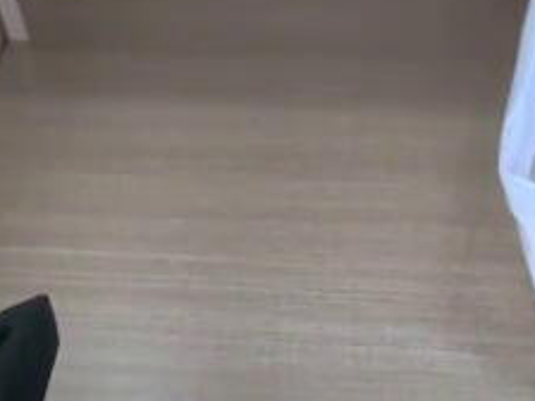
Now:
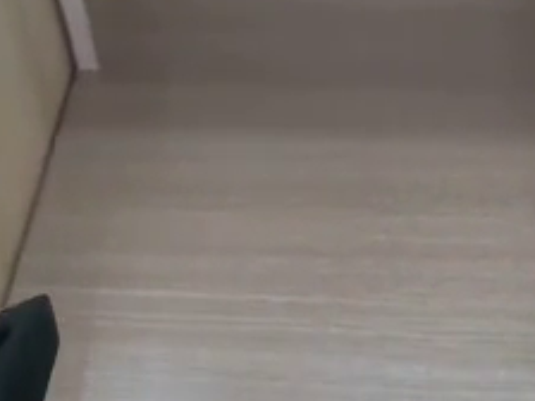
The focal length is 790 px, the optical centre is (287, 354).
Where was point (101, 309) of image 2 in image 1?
[10, 266]
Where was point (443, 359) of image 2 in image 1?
[335, 316]
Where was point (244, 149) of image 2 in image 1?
[163, 117]
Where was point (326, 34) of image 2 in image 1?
[254, 8]
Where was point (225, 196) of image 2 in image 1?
[140, 162]
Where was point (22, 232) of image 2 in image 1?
out of view
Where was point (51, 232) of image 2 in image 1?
out of view
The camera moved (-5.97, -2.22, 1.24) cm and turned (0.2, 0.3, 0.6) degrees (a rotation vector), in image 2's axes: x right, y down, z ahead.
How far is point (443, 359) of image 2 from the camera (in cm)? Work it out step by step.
In image 1: (335, 316)
Lens distortion: small
Corrected for the turn = (335, 316) rotated by (-0.2, -0.3, -0.6) degrees = (330, 318)
Parallax in x = 330 - 443 = -113 px
Pixels from centre = 330 - 287 = 43 px
Depth = (focal length * move right - pixels from centre * move ahead) / parallax = (790 * (-5.97) - 43 * 1.24) / (-113) = (-4716.3 - 53.32) / (-113) = -4769.62 / (-113) = 42.2 cm
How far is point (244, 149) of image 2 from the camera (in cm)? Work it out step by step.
In image 1: (163, 117)
Lens distortion: small
Corrected for the turn = (163, 117) rotated by (-0.2, -0.3, -0.6) degrees = (156, 121)
Parallax in x = 156 - 244 = -88 px
Pixels from centre = 156 - 287 = -131 px
Depth = (focal length * move right - pixels from centre * move ahead) / parallax = (790 * (-5.97) - (-131) * 1.24) / (-88) = (-4716.3 - (-162.44)) / (-88) = -4553.86 / (-88) = 51.7 cm
